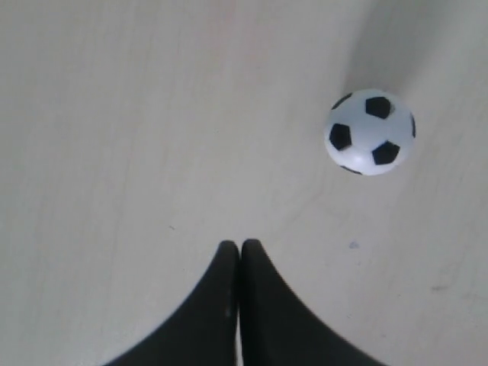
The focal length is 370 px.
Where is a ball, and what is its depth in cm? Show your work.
Location: (370, 129)
Endpoints: (328, 118), (412, 146)
Size in pixels = sqrt((412 - 328)^2 + (146 - 118)^2) = 89 px
Physical size ≈ 3.3 cm
Depth = focal length * physical size / size in pixels = 370 * 3.3 / 89 = 13.7 cm
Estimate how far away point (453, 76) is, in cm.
16.8
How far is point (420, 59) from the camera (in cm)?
16.6
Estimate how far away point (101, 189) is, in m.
0.19
